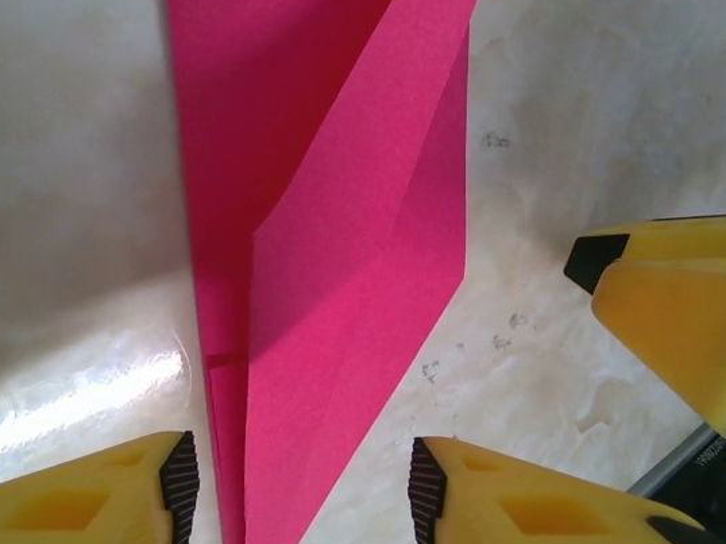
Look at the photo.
tip-to-paper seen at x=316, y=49 offset (cm): 0.3 to the right / 6.3 up / 7.0 forward
